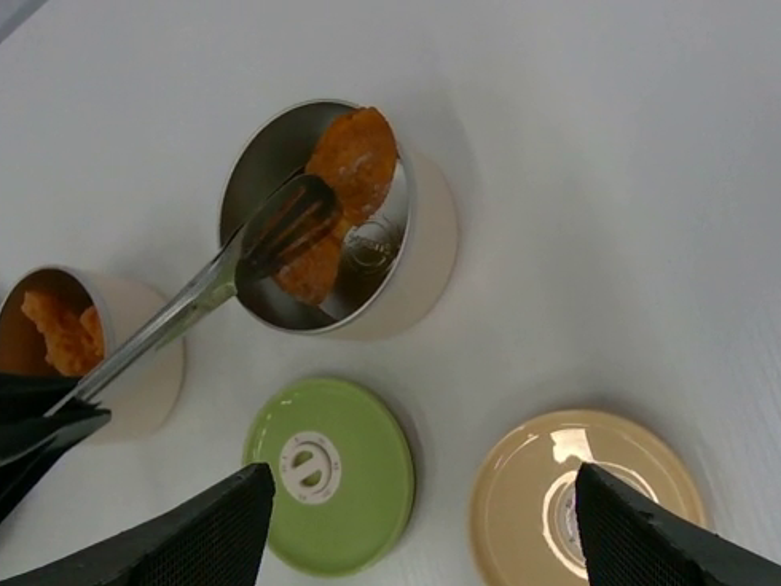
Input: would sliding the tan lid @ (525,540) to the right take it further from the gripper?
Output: Yes
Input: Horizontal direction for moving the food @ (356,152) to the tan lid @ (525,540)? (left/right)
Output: Right
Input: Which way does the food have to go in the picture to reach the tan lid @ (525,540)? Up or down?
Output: Down
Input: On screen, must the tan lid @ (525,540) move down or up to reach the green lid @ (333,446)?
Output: Up
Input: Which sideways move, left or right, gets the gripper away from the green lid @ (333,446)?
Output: Right
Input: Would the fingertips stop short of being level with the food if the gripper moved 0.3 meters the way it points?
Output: No
